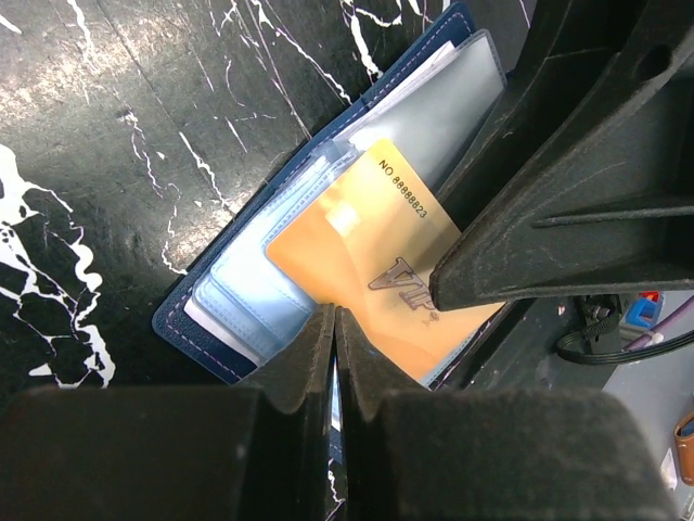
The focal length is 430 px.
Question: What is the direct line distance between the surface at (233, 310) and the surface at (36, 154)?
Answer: about 2.6 inches

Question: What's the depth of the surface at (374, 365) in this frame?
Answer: about 3.6 inches

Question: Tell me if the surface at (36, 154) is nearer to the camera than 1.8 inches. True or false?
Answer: false

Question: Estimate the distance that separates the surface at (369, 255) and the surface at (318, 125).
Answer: about 1.9 inches

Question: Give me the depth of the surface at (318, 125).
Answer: about 5.9 inches

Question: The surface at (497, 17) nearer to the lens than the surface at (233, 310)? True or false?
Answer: false

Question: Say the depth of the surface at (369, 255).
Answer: about 5.7 inches

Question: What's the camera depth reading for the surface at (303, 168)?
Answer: about 5.7 inches

